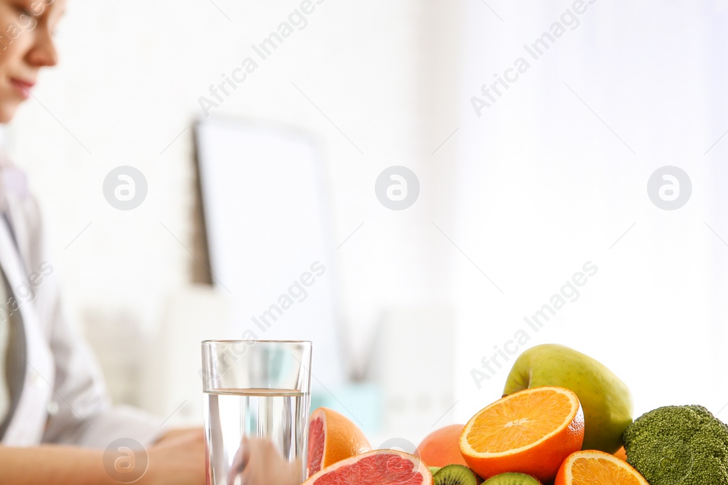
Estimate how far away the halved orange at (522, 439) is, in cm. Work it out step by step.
Endpoints: (460, 436), (583, 436)
Physical span ~ 10.4 cm
Span in pixels = 583 - 460 = 123 px
Focal length ~ 950 px
Depth = focal length * physical span / span in pixels = 950 * 10.4 / 123 = 80.3 cm
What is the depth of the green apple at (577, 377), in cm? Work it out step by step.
Endpoints: (518, 356), (625, 429)
Physical span ~ 11.7 cm
Span in pixels = sqrt((625 - 518)**2 + (429 - 356)**2) = 130 px
Depth = focal length * physical span / span in pixels = 950 * 11.7 / 130 = 85.5 cm
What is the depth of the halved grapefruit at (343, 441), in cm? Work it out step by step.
Endpoints: (318, 407), (318, 471)
Physical span ~ 6.2 cm
Span in pixels = 471 - 407 = 64 px
Depth = focal length * physical span / span in pixels = 950 * 6.2 / 64 = 92.0 cm
